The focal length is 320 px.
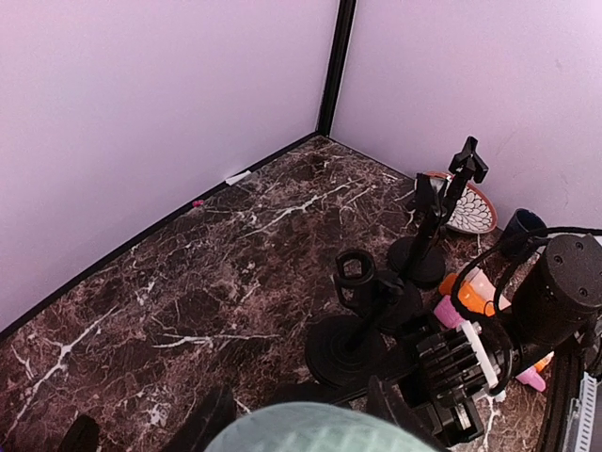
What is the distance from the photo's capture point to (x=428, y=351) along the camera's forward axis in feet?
0.43

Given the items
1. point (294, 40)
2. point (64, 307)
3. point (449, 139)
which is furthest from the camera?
point (449, 139)

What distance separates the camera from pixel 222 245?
0.52m

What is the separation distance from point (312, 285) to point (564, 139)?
0.62 meters

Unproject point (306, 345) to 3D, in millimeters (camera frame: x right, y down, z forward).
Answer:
(17, 153, 403)

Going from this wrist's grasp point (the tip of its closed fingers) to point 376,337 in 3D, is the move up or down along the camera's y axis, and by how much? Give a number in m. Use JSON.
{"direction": "down", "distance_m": 0.094}

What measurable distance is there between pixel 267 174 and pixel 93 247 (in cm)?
37.7

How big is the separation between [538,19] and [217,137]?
2.303 ft

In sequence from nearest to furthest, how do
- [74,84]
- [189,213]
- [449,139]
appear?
[74,84] → [189,213] → [449,139]

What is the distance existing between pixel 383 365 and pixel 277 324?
25.0 centimetres

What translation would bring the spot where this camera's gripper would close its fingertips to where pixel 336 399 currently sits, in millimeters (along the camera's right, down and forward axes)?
(27, 62, 104)

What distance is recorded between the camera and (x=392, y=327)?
0.42m

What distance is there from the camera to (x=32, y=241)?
1.159 feet

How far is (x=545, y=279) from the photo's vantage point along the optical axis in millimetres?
155

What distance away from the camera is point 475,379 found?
0.12m

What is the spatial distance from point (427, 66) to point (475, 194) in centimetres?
32.0

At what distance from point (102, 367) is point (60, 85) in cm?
35.9

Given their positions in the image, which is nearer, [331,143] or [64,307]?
[64,307]

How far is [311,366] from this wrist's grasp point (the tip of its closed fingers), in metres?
0.31

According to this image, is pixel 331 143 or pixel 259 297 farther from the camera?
pixel 331 143

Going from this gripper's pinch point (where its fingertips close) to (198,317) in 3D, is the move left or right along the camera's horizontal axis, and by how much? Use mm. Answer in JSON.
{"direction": "left", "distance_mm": 132}

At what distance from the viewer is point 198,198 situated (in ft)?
2.04

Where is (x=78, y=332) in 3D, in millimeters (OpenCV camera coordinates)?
(-300, 147, 366)

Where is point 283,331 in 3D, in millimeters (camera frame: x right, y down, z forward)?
(-13, 141, 422)

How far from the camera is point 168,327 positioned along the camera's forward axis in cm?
40.2

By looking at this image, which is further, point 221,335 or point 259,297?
point 259,297

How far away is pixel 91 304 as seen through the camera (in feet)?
1.32
